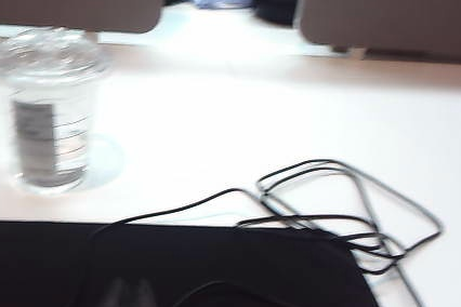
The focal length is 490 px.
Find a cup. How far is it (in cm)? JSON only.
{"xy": [49, 69], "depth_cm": 35.2}
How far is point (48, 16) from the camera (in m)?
0.702
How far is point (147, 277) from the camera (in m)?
0.317
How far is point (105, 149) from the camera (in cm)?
46.5
